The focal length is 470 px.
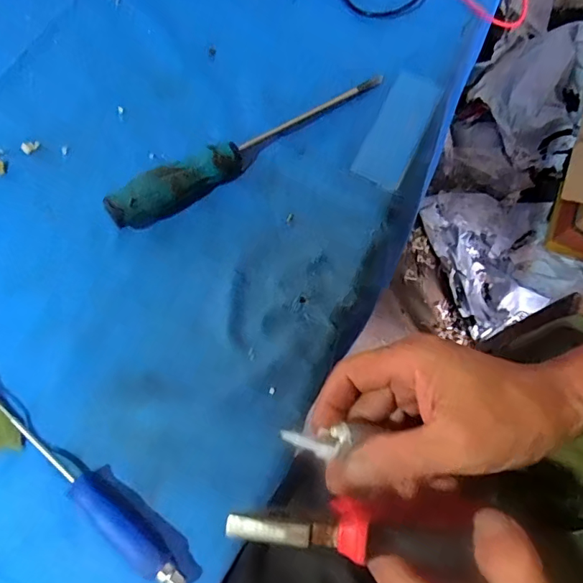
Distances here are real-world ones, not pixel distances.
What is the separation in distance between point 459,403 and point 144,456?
202mm

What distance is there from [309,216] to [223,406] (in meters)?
0.15

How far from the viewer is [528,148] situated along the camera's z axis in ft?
3.26

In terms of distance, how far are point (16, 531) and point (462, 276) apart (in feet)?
2.96

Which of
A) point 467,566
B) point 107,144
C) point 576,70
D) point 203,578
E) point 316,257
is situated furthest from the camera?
point 576,70

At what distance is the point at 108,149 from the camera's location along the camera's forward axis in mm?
382

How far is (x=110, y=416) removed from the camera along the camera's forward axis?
12.33 inches

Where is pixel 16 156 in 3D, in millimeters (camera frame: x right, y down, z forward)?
(-225, -111, 382)

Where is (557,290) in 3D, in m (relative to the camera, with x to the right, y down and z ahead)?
(0.545, -0.002, 0.953)

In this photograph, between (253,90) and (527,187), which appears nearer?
(253,90)

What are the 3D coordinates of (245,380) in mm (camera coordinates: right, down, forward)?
(-32, 61, 322)

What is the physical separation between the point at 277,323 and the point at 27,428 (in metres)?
0.18

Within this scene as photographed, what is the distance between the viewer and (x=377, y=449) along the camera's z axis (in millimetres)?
248

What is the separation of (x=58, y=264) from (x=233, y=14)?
27.1 cm

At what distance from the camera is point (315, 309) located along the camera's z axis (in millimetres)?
337

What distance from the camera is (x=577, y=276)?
97.5 centimetres

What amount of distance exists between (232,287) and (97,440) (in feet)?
0.45

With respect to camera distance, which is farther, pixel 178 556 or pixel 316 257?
pixel 316 257

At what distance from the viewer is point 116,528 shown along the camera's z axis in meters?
0.29

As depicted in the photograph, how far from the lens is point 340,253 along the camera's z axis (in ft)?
1.15

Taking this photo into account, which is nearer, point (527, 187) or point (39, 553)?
point (39, 553)

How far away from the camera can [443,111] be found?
0.41m

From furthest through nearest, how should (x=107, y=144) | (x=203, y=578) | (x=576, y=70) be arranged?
(x=576, y=70), (x=107, y=144), (x=203, y=578)
